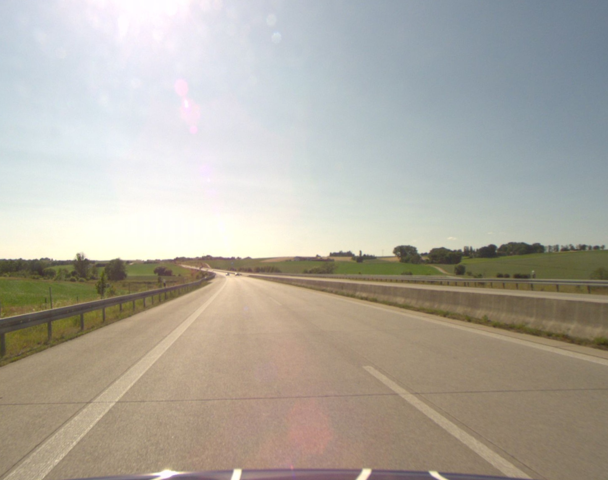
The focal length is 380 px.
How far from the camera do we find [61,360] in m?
6.91

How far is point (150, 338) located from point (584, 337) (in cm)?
941

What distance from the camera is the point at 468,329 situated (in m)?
10.8

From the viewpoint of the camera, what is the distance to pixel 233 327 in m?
11.3

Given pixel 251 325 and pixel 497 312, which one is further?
pixel 251 325

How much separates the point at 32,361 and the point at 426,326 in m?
10.0

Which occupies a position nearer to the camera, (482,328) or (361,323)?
(482,328)

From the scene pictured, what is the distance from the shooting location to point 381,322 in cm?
1233

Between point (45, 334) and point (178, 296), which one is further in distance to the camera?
point (178, 296)

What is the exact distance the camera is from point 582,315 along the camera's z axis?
8.48 metres

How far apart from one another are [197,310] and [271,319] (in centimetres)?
524

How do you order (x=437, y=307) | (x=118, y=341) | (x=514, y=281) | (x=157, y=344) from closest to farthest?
(x=157, y=344)
(x=118, y=341)
(x=437, y=307)
(x=514, y=281)

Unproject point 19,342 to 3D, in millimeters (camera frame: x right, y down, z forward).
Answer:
(-7725, 2730, 8987)

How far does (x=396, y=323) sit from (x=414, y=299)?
369cm

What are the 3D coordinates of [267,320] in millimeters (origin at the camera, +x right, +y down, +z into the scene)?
(-1343, 2789, 13016)

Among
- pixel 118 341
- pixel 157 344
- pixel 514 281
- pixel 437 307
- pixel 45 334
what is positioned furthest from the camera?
pixel 514 281

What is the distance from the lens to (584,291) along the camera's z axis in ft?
88.4

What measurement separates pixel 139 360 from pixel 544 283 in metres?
26.9

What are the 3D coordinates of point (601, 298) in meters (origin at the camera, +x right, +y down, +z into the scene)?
(14.12, 3.01, 21.35)

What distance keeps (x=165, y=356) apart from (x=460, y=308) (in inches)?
359

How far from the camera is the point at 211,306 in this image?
18.7m

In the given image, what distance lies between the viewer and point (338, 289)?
26.5 m

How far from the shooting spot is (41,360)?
682 centimetres
